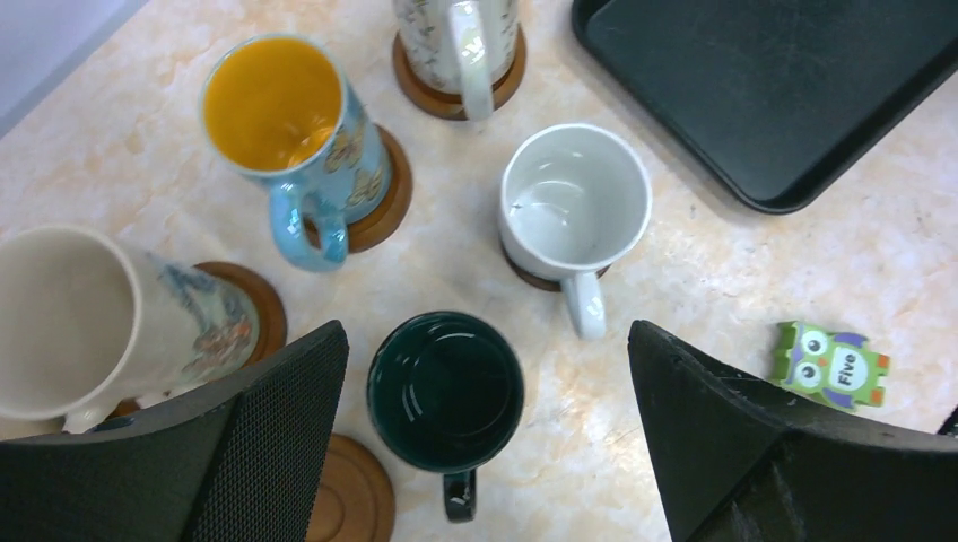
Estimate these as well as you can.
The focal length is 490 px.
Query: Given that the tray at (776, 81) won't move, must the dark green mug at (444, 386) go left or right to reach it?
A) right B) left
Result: A
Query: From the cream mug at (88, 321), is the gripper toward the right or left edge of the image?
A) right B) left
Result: A
